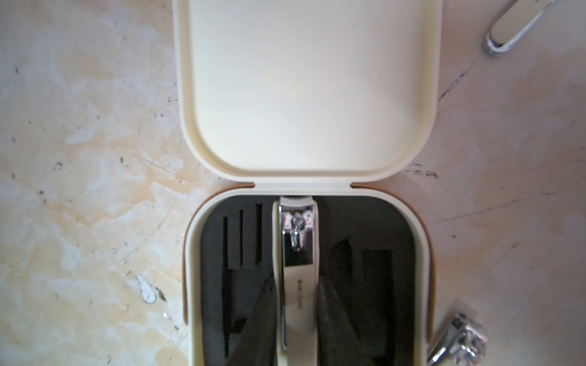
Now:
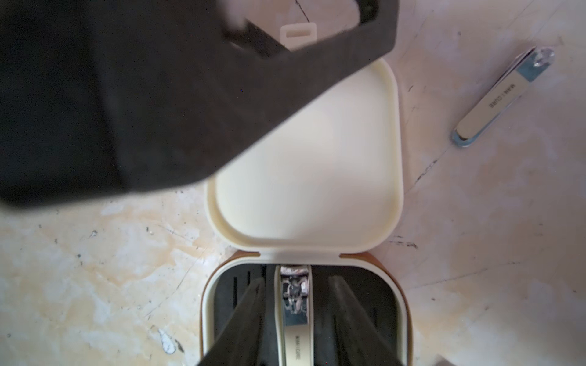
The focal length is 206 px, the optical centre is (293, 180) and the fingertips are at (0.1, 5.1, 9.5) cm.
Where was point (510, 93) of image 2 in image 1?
out of view
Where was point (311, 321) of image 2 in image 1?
[316, 261]
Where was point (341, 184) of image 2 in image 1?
[354, 101]
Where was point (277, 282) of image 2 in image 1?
[276, 217]
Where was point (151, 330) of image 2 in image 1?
[128, 276]
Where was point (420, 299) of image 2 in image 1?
[439, 237]
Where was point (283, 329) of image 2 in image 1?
[283, 270]
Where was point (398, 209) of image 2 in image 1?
[427, 128]
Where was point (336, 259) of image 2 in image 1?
[347, 189]
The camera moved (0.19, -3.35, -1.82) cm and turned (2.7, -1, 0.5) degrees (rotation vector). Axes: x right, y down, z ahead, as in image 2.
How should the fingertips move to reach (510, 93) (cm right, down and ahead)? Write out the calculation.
Match in image 1: out of view, so can't triangulate
Estimated depth ≈ 11.3 cm
Right of the camera ≈ 12.0 cm
Down from the camera ≈ -4.4 cm
Offset = (right, down, depth) - fingertips = (12.0, -4.4, 11.3) - (0.1, 5.1, 9.5) = (11.9, -9.5, 1.8) cm
Between the fingers? no
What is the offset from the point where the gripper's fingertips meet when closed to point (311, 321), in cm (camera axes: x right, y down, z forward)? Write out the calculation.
Match in image 1: (316, 261)
Lens distortion: small, but non-square pixels can throw off triangulation
Estimated depth ≈ 10.7 cm
Right of the camera ≈ 0.9 cm
Down from the camera ≈ 6.8 cm
Offset = (right, down, depth) - fingertips = (0.9, 6.8, 10.7) - (0.1, 5.1, 9.5) = (0.8, 1.7, 1.2) cm
Between the fingers? no
